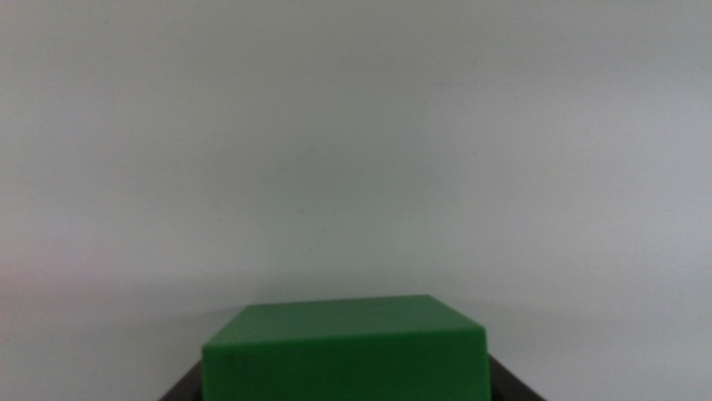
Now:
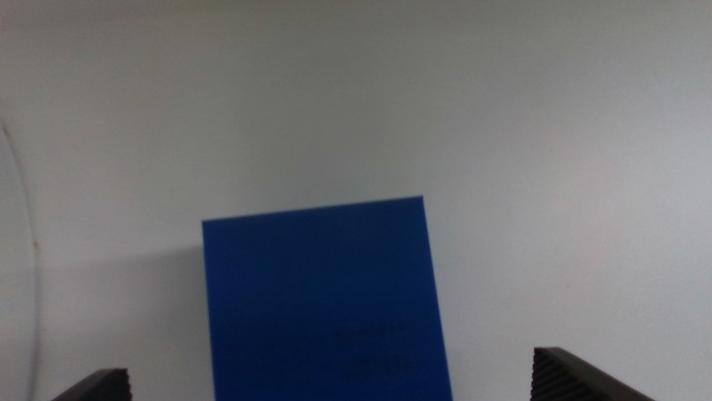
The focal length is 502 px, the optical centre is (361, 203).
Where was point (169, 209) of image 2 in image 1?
out of view
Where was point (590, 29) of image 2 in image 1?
out of view
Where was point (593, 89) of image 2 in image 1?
out of view
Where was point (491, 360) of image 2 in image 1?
out of view
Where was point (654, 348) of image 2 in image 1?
out of view
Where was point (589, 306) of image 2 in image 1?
out of view
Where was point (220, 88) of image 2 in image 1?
out of view
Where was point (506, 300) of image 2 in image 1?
out of view
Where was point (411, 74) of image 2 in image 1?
out of view
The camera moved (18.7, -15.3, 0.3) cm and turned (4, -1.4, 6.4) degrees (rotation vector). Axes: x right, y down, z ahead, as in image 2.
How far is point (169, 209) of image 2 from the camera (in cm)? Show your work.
Match in image 1: out of view, so can't triangulate
Depth ≈ 16.0 cm
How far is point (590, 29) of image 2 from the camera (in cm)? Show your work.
Match in image 1: out of view, so can't triangulate
Depth ≈ 16.4 cm
